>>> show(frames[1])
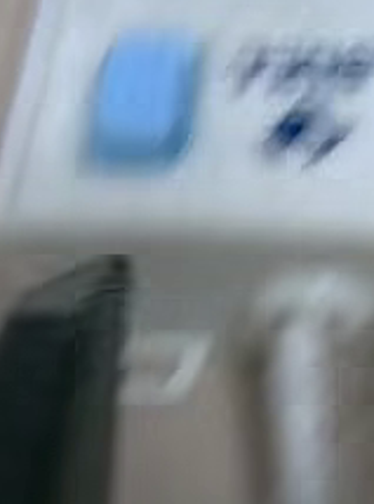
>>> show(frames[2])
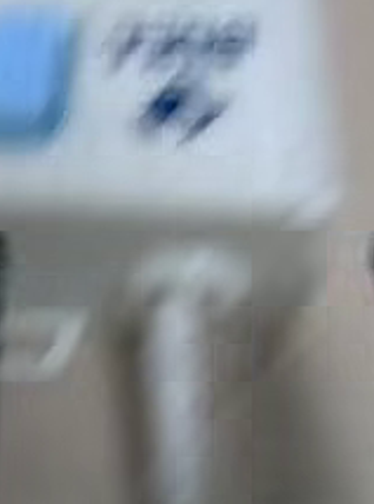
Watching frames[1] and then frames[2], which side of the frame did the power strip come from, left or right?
right
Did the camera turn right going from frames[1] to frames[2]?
yes
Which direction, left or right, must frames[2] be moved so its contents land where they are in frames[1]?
right
